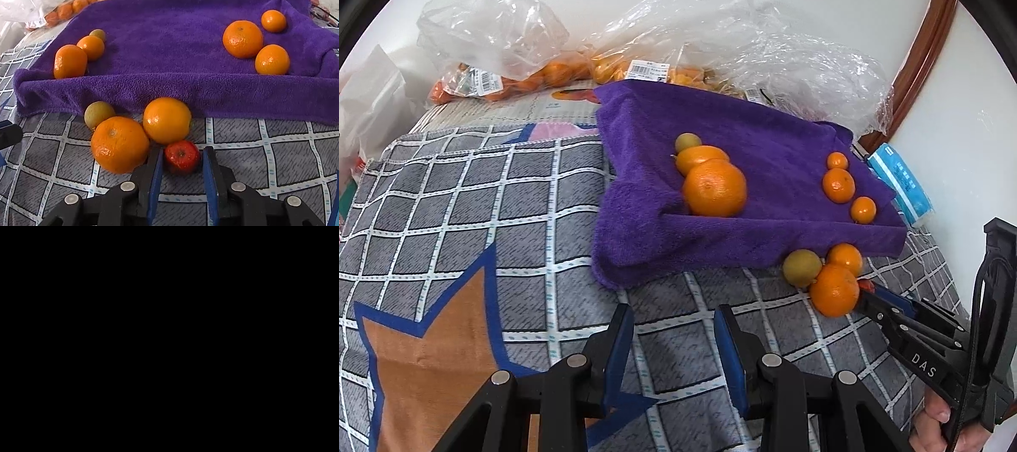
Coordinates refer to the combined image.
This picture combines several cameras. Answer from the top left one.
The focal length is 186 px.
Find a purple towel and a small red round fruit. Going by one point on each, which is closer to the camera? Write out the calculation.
Purple towel: pixel (174, 41), depth: about 20.7 cm
Small red round fruit: pixel (182, 157), depth: about 11.0 cm
Depths: 11.0 < 20.7
Closer: small red round fruit
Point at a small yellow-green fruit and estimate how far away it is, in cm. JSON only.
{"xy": [99, 114], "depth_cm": 12.9}
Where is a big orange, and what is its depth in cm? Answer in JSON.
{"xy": [119, 144], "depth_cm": 10.7}
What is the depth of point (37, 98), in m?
0.149
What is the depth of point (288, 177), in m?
0.106
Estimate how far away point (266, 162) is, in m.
0.116
